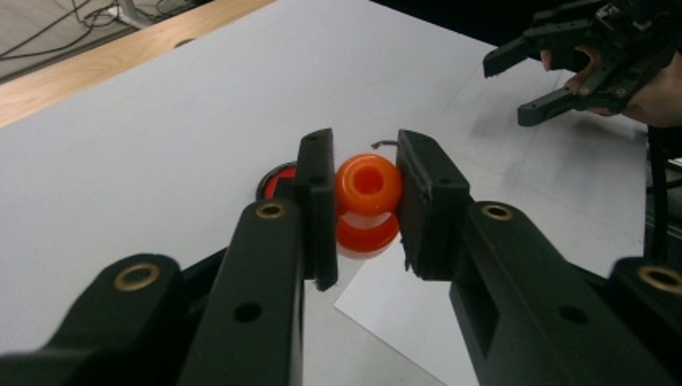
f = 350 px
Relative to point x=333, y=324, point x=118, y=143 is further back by 7.8 cm.
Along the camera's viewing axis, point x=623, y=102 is 25.8 cm out.
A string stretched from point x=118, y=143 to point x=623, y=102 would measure 40.2 cm.
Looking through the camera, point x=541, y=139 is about 35.9 cm away.
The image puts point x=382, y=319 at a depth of 22.2 cm.
